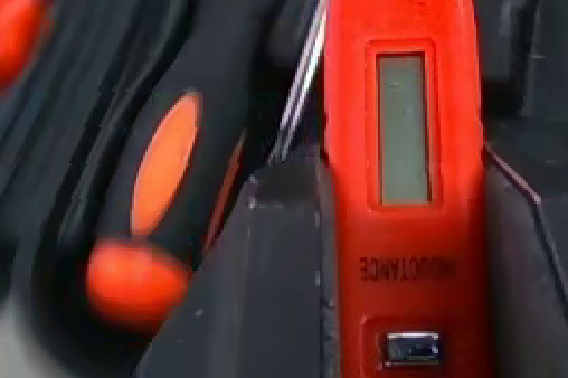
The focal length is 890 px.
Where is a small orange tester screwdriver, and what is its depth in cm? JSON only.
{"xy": [401, 128], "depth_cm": 9.0}
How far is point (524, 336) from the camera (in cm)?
7.4
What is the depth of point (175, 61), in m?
0.197
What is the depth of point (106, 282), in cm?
16.9
